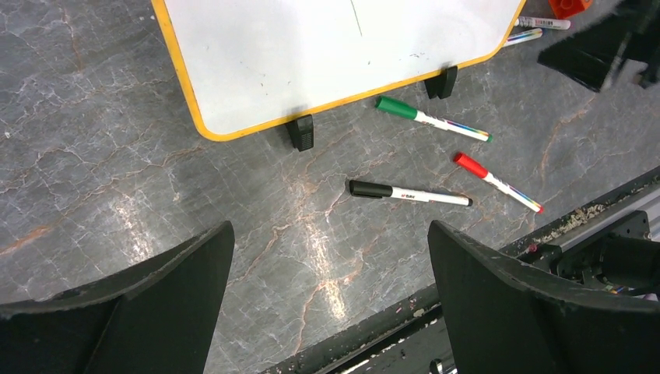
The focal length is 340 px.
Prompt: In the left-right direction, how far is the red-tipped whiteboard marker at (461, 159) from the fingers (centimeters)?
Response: 13.2 centimeters right

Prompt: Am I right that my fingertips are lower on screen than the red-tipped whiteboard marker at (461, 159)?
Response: yes

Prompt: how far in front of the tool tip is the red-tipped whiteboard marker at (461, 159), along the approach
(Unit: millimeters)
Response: about 162 millimeters

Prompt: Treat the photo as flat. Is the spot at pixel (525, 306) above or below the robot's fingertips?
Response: below

